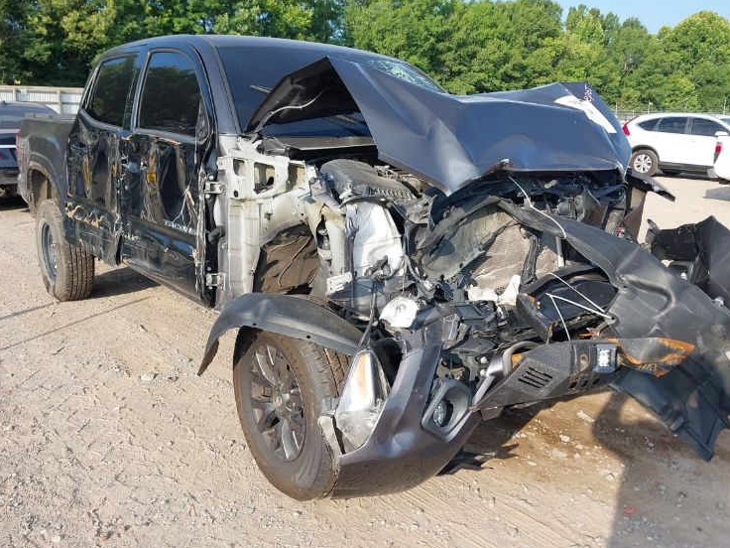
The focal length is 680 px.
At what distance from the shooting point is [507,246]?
3.62 meters

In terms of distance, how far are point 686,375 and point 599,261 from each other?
73 cm

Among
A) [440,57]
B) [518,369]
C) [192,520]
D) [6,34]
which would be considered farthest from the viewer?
[440,57]

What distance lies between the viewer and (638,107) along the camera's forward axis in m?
59.4

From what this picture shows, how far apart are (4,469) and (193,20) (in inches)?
1487

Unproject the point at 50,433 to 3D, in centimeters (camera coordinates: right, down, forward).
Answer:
(-179, 90, 391)

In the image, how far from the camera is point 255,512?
10.6 feet

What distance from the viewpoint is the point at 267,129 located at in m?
4.02

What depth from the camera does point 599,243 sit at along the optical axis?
9.86 ft

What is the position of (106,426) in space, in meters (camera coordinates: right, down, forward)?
(-1.51, 0.89, 4.01)

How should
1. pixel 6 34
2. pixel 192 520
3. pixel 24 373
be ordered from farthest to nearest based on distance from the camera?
pixel 6 34, pixel 24 373, pixel 192 520

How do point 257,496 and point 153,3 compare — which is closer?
point 257,496

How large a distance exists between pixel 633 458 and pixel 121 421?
293cm

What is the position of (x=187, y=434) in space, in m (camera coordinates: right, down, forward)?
(-1.01, 0.92, 3.94)

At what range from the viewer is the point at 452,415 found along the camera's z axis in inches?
108

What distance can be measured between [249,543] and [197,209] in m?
1.93

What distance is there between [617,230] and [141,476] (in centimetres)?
310

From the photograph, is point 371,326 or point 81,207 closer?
point 371,326

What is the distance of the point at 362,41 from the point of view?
4991 centimetres

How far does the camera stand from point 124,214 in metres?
4.86

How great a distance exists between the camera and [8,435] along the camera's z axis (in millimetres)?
3874

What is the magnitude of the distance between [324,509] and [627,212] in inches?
104

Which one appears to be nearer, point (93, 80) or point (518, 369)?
point (518, 369)
